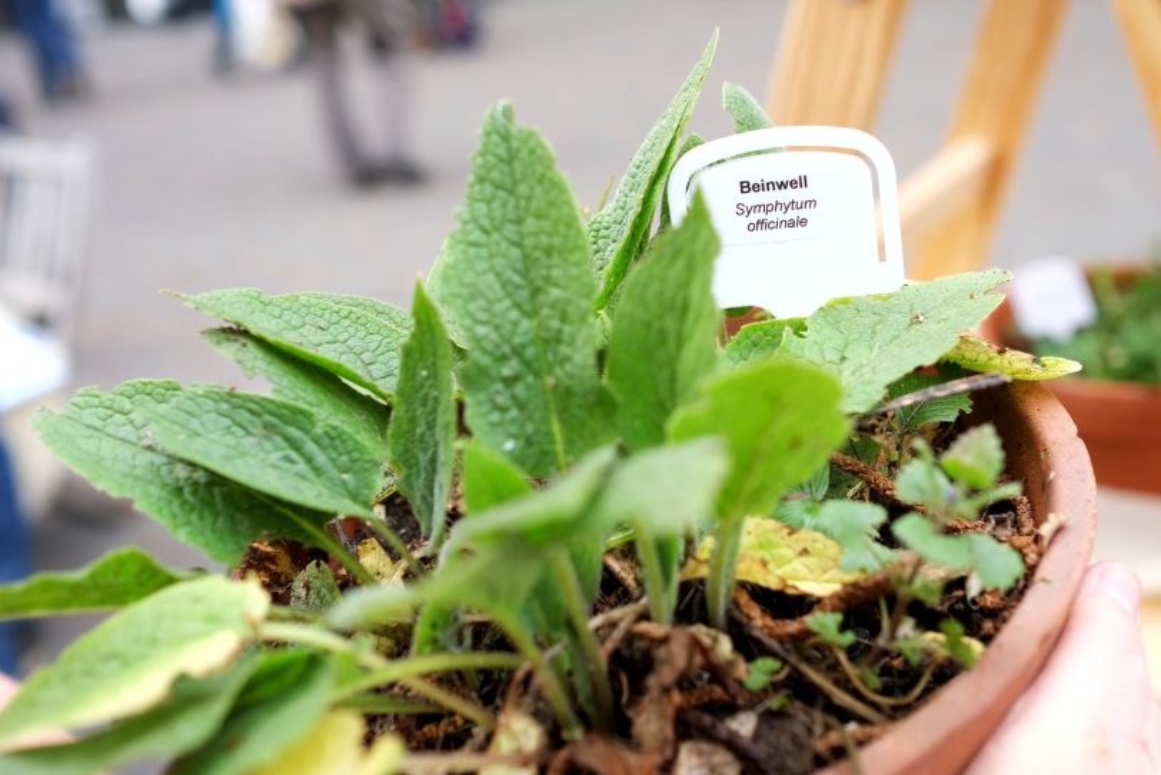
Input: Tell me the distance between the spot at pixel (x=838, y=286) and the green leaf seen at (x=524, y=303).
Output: 11.3 cm.
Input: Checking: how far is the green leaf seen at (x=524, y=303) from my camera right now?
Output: 37.3 cm.
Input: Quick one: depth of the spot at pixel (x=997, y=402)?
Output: 46.7 cm.
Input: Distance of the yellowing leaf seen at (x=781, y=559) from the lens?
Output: 39.3 cm.
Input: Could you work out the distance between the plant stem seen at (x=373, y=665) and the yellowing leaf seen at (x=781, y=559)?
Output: 10.5 cm.
